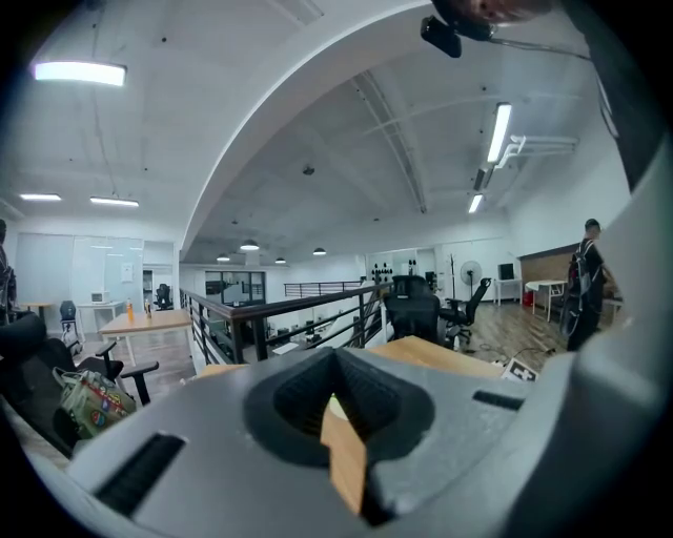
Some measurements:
Okay, the surface at (307, 178) versus the surface at (423, 141): which one's closer to the camera?
surface at (423, 141)

how much deeper in the frame is the surface at (440, 244) than the surface at (247, 170)
[feet] Round it. Digits only.
7

From the camera, how far is the surface at (283, 209) in feet? Round it. Digits only.
15

Depth of the surface at (257, 205) from the viewer in feet? Round it. Digits only.
14

